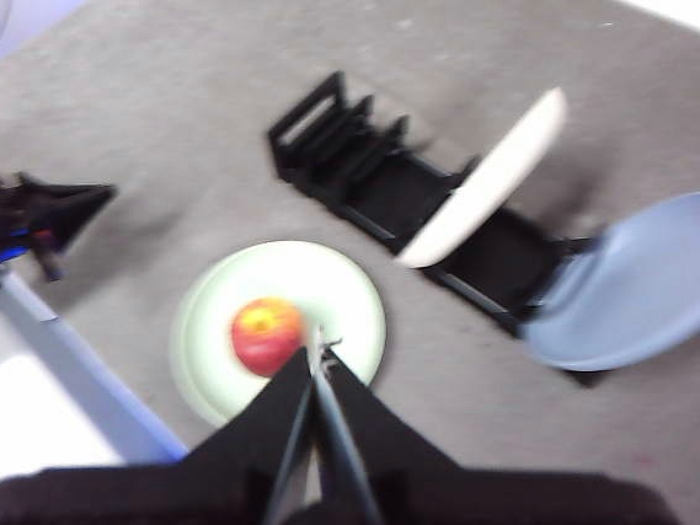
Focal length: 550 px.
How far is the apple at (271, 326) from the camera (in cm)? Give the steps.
Real span ≈ 7.0 cm
Endpoints: (240, 358), (293, 305)
Span in pixels = √((293 − 240)² + (358 − 305)²) = 75 px
Depth = focal length × real span ÷ span in pixels = 550 × 7.0 ÷ 75 = 51.3 cm
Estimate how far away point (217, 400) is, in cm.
52.0
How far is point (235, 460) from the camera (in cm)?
8.0
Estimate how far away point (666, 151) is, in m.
0.631
